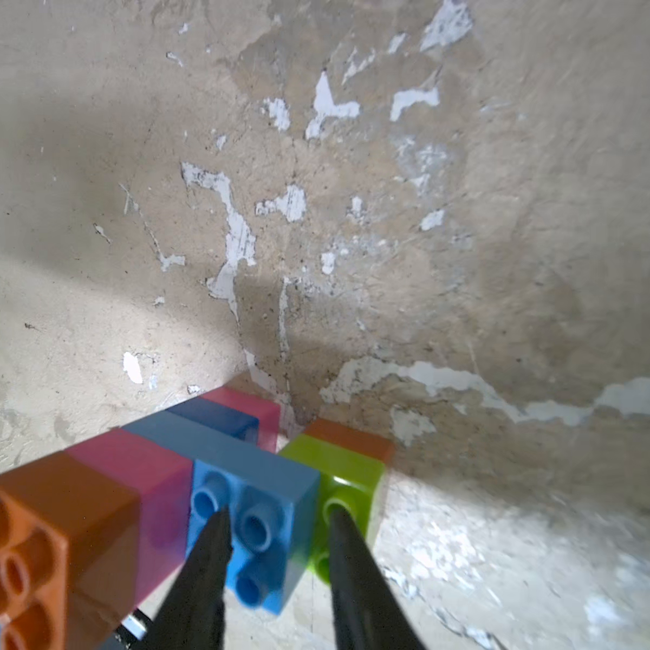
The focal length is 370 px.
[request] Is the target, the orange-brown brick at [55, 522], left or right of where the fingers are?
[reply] left
